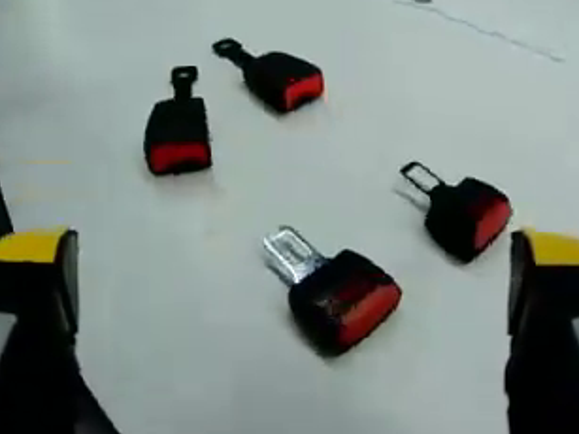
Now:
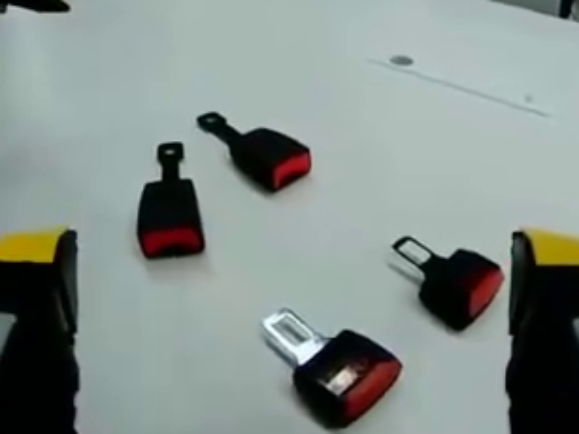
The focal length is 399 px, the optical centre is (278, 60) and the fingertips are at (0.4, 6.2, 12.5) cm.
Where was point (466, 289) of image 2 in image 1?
[473, 219]
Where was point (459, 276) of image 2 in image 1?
[466, 205]
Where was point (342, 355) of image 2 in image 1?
[341, 277]
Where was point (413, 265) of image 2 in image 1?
[420, 190]
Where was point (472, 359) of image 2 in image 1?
[476, 294]
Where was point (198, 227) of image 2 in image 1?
[207, 142]
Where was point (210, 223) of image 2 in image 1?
[218, 140]
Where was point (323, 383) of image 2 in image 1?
[320, 306]
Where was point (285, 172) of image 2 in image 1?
[297, 94]
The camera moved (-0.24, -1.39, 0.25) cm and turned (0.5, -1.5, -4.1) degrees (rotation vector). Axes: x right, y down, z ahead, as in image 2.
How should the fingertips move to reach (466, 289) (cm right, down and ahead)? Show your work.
In image 1: (473, 219)
Lens distortion: too large to triangulate
Depth ≈ 20.0 cm
Right of the camera ≈ 11.8 cm
Down from the camera ≈ 14.4 cm
From the fingertips = (right, down, depth) − fingertips = (11.8, 14.4, 20.0) − (0.4, 6.2, 12.5) = (11.4, 8.2, 7.5) cm
Between the fingers? no
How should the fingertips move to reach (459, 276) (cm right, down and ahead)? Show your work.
In image 1: (466, 205)
Lens distortion: too large to triangulate
Depth ≈ 21.2 cm
Right of the camera ≈ 11.7 cm
Down from the camera ≈ 14.1 cm
From the fingertips = (right, down, depth) − fingertips = (11.7, 14.1, 21.2) − (0.4, 6.2, 12.5) = (11.3, 7.9, 8.7) cm
Between the fingers? no
